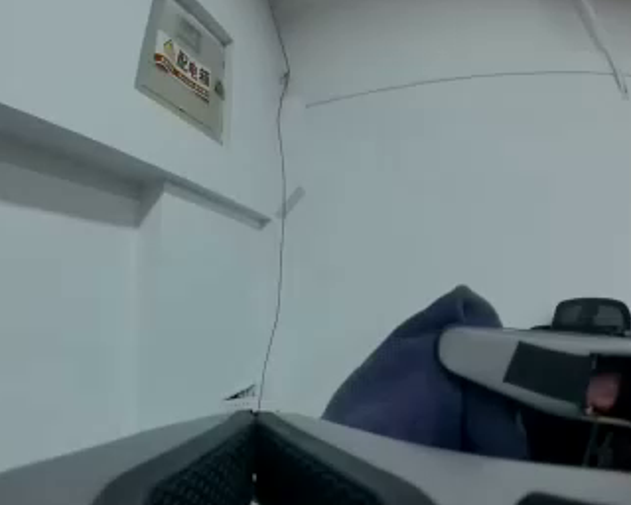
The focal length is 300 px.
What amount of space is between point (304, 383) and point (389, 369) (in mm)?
1392

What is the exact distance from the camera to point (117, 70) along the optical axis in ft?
2.006

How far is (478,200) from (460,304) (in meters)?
1.369

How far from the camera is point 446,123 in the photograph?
1.405 meters

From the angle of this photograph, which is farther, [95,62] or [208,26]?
[208,26]

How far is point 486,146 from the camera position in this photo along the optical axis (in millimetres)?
1345

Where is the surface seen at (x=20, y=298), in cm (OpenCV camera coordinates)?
(-69.3, 10.8, 48.9)

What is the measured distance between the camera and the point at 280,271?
1536 mm

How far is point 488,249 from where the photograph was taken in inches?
51.09

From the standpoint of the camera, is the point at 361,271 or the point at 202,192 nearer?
the point at 202,192

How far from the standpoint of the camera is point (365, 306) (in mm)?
1409

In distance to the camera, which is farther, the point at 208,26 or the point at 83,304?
the point at 208,26

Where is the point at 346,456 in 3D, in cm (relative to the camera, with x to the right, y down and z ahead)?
(1.1, 5.9, 7.7)

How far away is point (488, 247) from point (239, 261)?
1.109 m

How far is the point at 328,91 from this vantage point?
5.233 ft

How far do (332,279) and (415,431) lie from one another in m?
1.310

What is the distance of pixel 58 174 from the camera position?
598 millimetres

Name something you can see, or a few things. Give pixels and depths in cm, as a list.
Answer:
- cloth (417, 377): 16.7 cm
